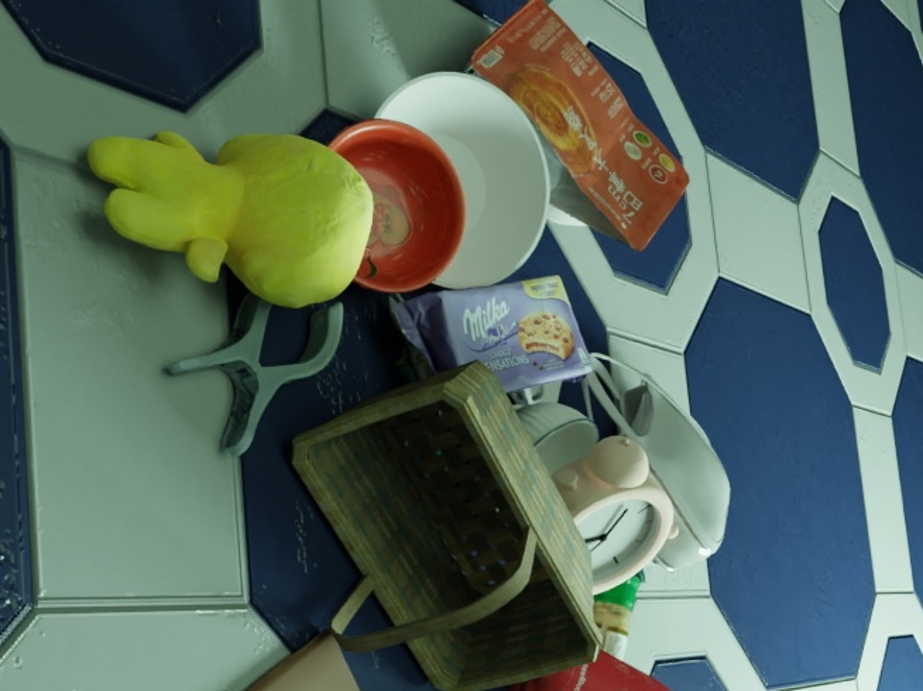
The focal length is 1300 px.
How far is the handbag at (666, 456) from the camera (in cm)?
129.3
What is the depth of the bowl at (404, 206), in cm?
100.0
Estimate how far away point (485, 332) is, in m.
1.05
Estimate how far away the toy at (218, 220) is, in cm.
86.8
